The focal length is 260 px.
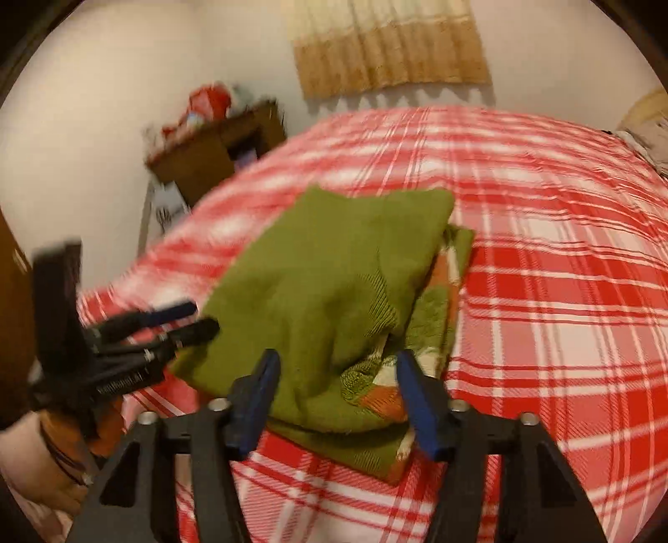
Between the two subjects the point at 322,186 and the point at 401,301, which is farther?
the point at 322,186

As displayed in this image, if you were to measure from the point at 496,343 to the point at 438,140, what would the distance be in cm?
54.2

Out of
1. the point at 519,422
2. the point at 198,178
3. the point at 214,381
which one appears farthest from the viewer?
the point at 198,178

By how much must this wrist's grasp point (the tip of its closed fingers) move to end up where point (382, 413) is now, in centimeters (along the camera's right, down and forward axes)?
(2.5, 3.5, 0.3)

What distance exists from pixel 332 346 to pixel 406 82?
2160 mm

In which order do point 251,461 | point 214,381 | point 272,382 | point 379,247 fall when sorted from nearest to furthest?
point 272,382
point 251,461
point 214,381
point 379,247

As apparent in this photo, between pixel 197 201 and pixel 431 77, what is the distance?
6.439 ft

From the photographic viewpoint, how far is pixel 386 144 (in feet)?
1.811

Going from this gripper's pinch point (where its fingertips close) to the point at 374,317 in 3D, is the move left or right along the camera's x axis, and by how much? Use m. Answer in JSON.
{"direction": "right", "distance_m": 0.024}

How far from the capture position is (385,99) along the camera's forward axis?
5.412 ft

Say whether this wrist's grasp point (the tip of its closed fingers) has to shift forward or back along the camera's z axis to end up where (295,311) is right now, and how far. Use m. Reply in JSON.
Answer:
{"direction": "forward", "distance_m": 0.049}

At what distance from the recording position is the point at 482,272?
0.711 ft

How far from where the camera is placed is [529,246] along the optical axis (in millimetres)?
223

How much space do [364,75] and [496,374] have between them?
7.073ft

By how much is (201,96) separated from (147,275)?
213.1 centimetres

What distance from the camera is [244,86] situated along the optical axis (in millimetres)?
1837

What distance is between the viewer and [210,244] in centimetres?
38.5

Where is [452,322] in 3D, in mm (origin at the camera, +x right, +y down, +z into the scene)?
(87, 27, 178)

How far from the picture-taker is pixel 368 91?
1638 millimetres

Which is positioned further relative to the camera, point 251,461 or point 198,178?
point 198,178

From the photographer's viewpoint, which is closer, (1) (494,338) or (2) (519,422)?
(2) (519,422)

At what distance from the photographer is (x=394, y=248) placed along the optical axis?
0.202 m

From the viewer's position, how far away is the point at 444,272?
199 millimetres

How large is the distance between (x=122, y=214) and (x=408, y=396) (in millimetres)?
2119

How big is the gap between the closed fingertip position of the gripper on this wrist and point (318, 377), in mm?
35

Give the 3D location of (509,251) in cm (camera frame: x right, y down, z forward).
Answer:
(18.4, -3.7, 22.6)

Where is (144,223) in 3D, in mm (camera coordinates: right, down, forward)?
(-1490, -493, 1541)
